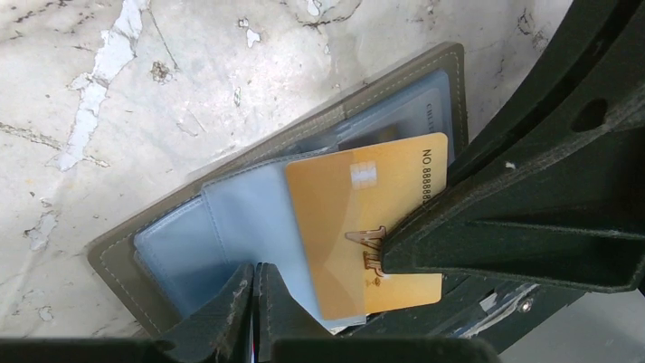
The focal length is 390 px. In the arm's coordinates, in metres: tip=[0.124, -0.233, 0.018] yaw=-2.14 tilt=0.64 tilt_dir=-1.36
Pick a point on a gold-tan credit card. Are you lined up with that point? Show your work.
Gold-tan credit card: pixel (342, 217)
Where the gripper would land if lowered vertically: (247, 260)
Error right in the picture ≈ 0.031 m
Error up in the picture ≈ 0.020 m
Picture right, in the arm's axes = (cos(yaw), sin(yaw)) = (cos(-2.14), sin(-2.14)) = (-0.539, -0.842)
Picture up, in the arm's axes = (-sin(yaw), cos(yaw)) = (0.842, -0.539)
Move = error right * picture right + error up * picture up = 0.031 * (-0.539, -0.842) + 0.020 * (0.842, -0.539) = (0.000, -0.037) m
Goal = tip + move = (0.124, -0.233) + (0.000, -0.037) = (0.124, -0.270) m
Distance to move = sqrt(0.000^2 + (-0.037)^2) = 0.037 m
Lined up (within 0.02 m)? 0.037 >= 0.02, so no
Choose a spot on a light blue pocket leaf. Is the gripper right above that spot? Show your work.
Light blue pocket leaf: pixel (242, 213)
Where the gripper would land if lowered vertically: (247, 260)
Error right in the picture ≈ -0.003 m
Error up in the picture ≈ 0.024 m
Picture right, in the arm's axes = (cos(yaw), sin(yaw)) = (cos(-2.14), sin(-2.14)) = (-0.539, -0.842)
Picture up, in the arm's axes = (-sin(yaw), cos(yaw)) = (0.842, -0.539)
Move = error right * picture right + error up * picture up = -0.003 * (-0.539, -0.842) + 0.024 * (0.842, -0.539) = (0.022, -0.010) m
Goal = tip + move = (0.124, -0.233) + (0.022, -0.010) = (0.146, -0.243) m
Distance to move = sqrt(0.022^2 + (-0.010)^2) = 0.024 m
Lined up (within 0.02 m)? 0.024 >= 0.02, so no
